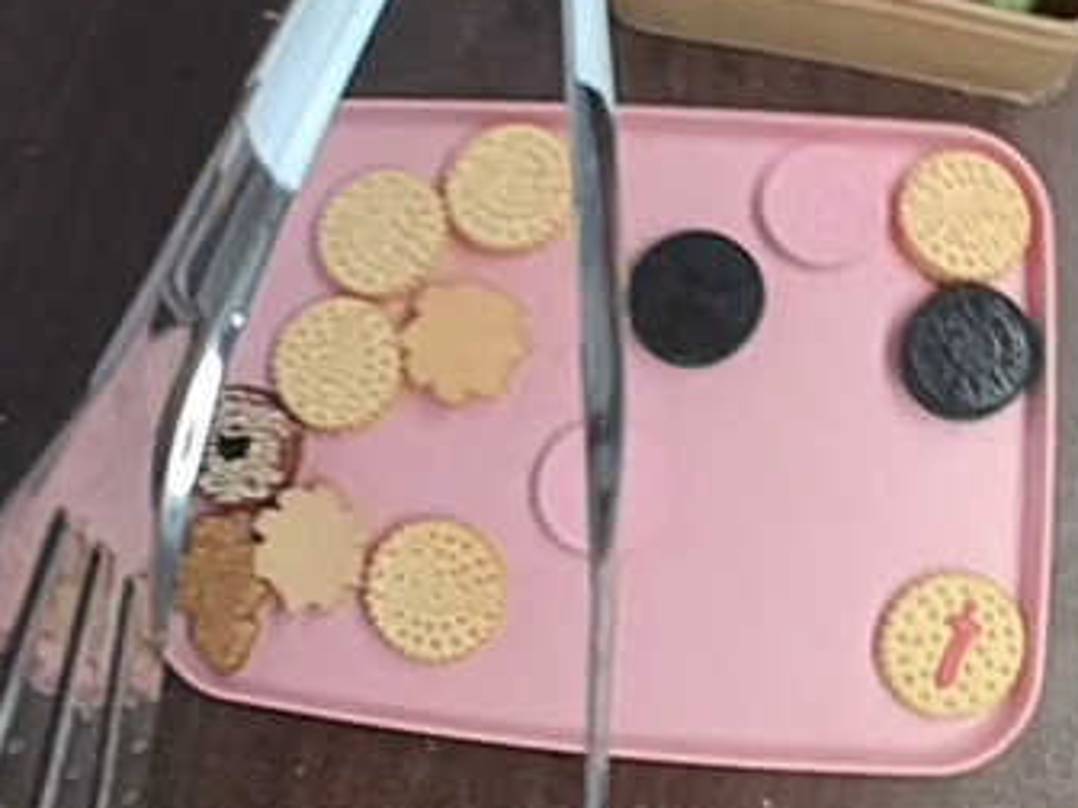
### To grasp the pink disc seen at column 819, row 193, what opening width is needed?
0.04m.

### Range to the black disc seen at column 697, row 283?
0.36m.

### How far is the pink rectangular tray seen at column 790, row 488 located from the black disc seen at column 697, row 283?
0.08m.

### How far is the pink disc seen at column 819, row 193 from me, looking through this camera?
0.37m.

